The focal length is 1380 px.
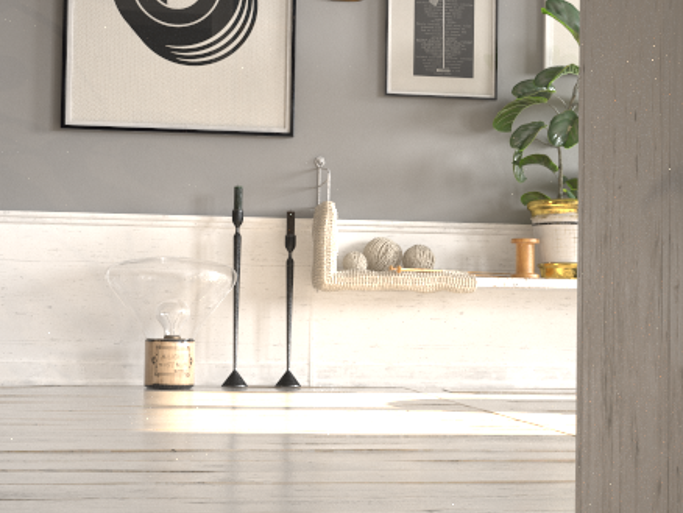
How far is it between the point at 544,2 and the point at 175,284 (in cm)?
177

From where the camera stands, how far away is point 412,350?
16.3ft

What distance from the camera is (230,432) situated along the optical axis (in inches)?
112

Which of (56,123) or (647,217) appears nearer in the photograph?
(647,217)

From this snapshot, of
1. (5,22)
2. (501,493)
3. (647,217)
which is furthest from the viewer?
(5,22)

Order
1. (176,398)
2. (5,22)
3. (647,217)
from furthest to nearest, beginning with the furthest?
(5,22) → (176,398) → (647,217)

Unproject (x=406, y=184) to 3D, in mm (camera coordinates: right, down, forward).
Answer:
(236, -260, 4996)

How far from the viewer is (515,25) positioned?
5077 millimetres

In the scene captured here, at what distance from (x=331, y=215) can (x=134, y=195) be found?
731mm

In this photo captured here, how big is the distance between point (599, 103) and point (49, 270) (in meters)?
4.11

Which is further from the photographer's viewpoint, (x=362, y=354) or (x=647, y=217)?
(x=362, y=354)

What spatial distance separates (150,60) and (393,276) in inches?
45.5

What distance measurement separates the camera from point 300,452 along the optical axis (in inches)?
95.3

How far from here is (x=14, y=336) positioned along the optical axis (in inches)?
189

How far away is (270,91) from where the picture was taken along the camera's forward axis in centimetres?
492

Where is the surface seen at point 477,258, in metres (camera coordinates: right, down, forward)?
(0.50, 0.01, 5.02)

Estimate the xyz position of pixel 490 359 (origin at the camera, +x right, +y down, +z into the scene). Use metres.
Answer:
(0.54, 0.38, 5.01)

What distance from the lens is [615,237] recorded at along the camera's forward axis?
0.84 m

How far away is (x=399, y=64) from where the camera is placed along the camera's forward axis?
4.99m

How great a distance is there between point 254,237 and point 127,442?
239 centimetres

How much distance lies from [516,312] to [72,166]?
1671 millimetres

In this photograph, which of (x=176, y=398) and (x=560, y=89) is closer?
(x=176, y=398)

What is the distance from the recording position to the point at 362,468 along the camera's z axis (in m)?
2.18
